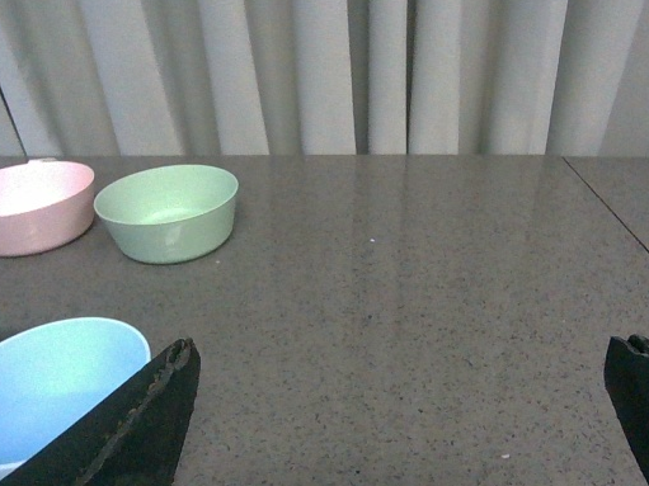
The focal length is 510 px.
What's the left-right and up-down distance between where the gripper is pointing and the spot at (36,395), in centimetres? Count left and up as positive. (+15.0, -10.8)
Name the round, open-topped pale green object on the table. a plastic bowl or tub
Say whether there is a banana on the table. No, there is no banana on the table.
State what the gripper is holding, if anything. The gripper isn't holding anything.
